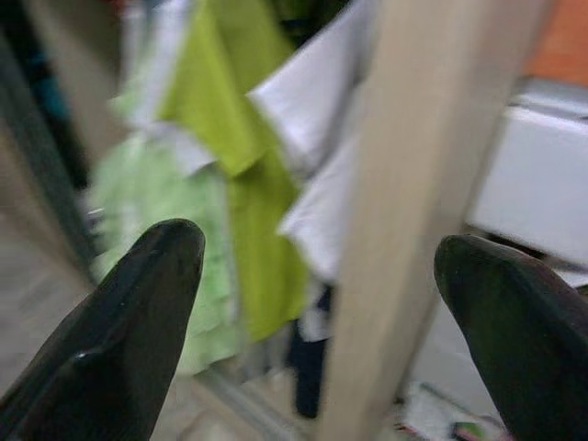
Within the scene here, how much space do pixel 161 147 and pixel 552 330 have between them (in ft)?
1.402

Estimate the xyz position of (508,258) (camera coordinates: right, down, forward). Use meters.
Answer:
(0.042, 0.007, 0.075)

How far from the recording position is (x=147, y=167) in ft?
1.504

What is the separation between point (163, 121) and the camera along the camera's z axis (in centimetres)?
38.4

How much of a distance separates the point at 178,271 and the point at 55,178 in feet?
2.929

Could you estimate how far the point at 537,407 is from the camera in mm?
66

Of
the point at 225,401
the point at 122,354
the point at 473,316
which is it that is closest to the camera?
the point at 122,354

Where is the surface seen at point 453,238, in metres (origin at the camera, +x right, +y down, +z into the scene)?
(0.040, 0.004, 0.096)

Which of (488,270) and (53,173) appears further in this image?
(53,173)

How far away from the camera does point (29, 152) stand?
772 mm

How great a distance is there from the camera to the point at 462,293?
90mm

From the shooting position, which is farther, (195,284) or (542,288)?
(195,284)

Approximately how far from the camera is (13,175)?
88.5 cm

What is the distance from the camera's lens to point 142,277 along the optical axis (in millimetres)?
69

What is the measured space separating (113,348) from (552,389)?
71mm

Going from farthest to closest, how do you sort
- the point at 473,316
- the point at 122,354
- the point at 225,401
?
the point at 225,401 > the point at 473,316 > the point at 122,354

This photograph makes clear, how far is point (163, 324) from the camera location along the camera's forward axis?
7.4cm

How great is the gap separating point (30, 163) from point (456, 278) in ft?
3.029

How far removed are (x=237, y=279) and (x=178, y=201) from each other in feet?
0.397

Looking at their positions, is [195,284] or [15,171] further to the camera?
[15,171]

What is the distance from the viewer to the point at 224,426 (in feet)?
2.654

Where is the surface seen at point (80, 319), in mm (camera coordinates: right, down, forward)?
(-36, 16, 61)
